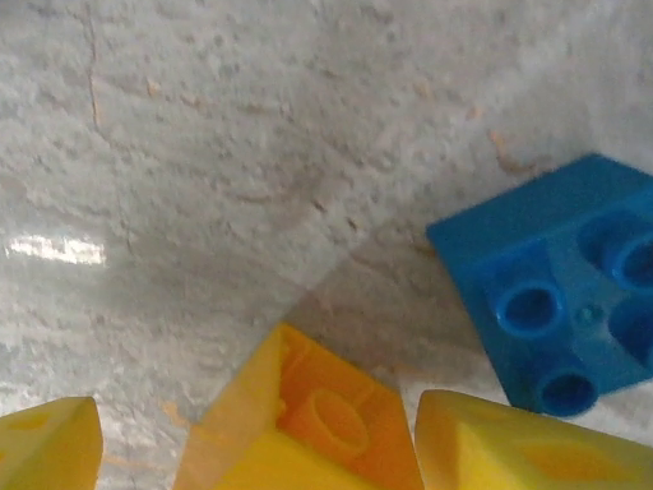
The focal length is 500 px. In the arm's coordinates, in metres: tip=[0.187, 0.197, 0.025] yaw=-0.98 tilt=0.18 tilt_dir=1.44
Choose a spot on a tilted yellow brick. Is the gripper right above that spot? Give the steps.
Tilted yellow brick: at (302, 460)
Where the gripper would land: (258, 417)
Gap right in the image ≈ 0.009 m
Gap up in the image ≈ 0.004 m
Image right, in the arm's axes = (cos(yaw), sin(yaw)) = (cos(-0.98), sin(-0.98)) = (0.557, -0.830)
Image up, in the arm's axes = (-sin(yaw), cos(yaw)) = (0.830, 0.557)
Move = gap right × image right + gap up × image up = 0.009 × (0.557, -0.830) + 0.004 × (0.830, 0.557) = (0.008, -0.005) m
Target = tip + move = (0.187, 0.197) + (0.008, -0.005) = (0.195, 0.192) m
Distance to move = √(0.008² + (-0.005)²) = 0.009 m
Lined up (within 0.02 m)? 0.009 < 0.02, so yes
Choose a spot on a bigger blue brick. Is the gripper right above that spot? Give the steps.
Bigger blue brick: at (557, 292)
Where the gripper would land: (258, 417)
Gap right in the image ≈ 0.048 m
Gap up in the image ≈ 0.028 m
Image right, in the arm's axes = (cos(yaw), sin(yaw)) = (cos(-0.98), sin(-0.98)) = (0.557, -0.830)
Image up, in the arm's axes = (-sin(yaw), cos(yaw)) = (0.830, 0.557)
Move = gap right × image right + gap up × image up = 0.048 × (0.557, -0.830) + 0.028 × (0.830, 0.557) = (0.050, -0.024) m
Target = tip + move = (0.187, 0.197) + (0.050, -0.024) = (0.237, 0.173) m
Distance to move = √(0.050² + (-0.024)²) = 0.055 m
Lined up (within 0.02 m)? 0.055 ≥ 0.02, so no
